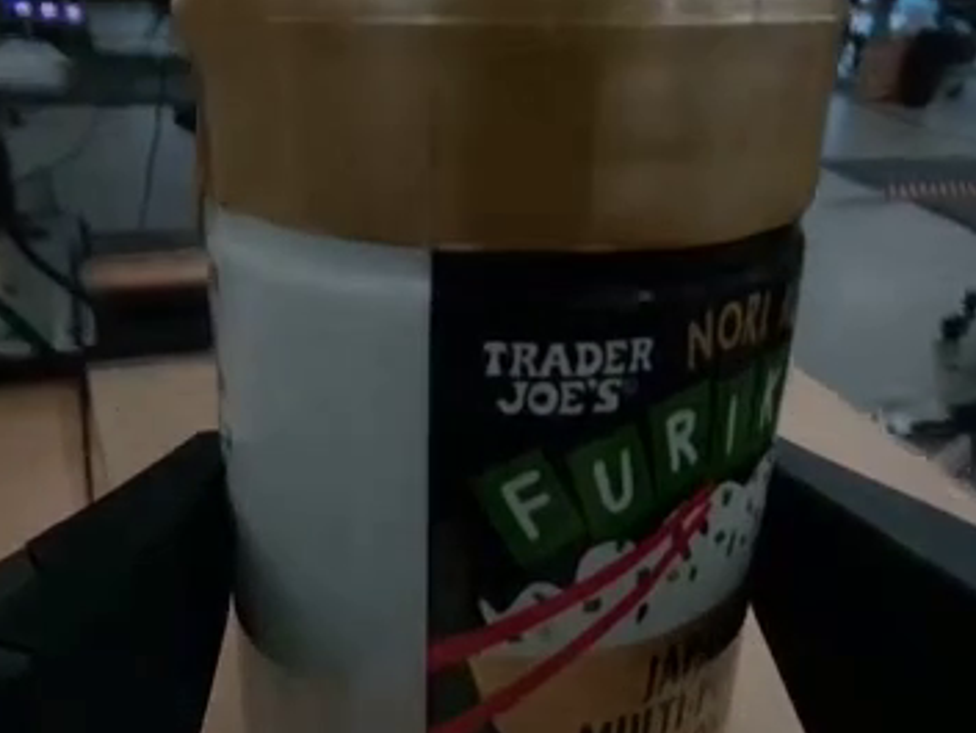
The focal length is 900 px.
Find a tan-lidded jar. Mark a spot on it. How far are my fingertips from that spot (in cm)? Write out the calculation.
Where the fingertips would meet: pixel (490, 467), depth ~ 10.9 cm
Tan-lidded jar: pixel (515, 76), depth ~ 6.6 cm
Forward = object depth - fingertip depth = 6.6 - 10.9 = -4.3 cm
Right of the fingertips ~ -0.2 cm
Down from the fingertips ~ -3.6 cm
Distance = sqrt(forward**2 + right**2 + down**2) = sqrt((-4.3)**2 + (-0.2)**2 + (-3.6)**2) = 5.6 cm
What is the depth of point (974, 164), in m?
4.14
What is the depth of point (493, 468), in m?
0.07
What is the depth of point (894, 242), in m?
3.12
